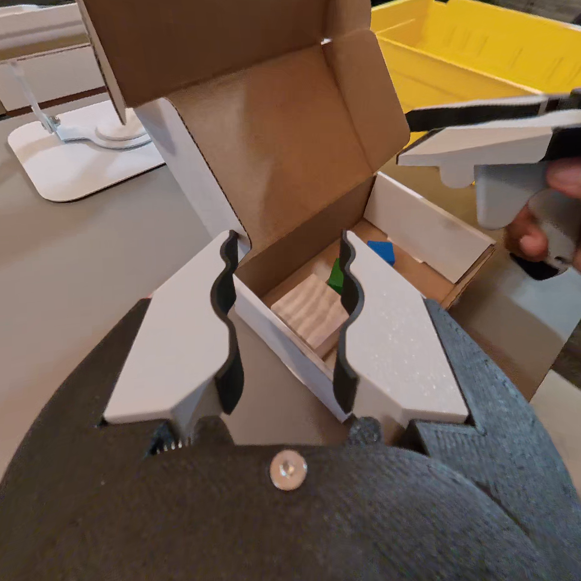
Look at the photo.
Prompt: What's the range from the camera to pixel (520, 401)?
A: 2.6 in
B: 1.8 in
Response: A

Prompt: What's the camera depth reading for pixel (574, 196)?
A: 5.9 in
B: 3.6 in
Response: A

Prompt: is pixel (111, 74) closer than 11 in to the camera
A: No
B: Yes
Response: B

Prompt: From the camera, how far is pixel (143, 400)?
A: 3.8 in
B: 2.7 in
Response: B

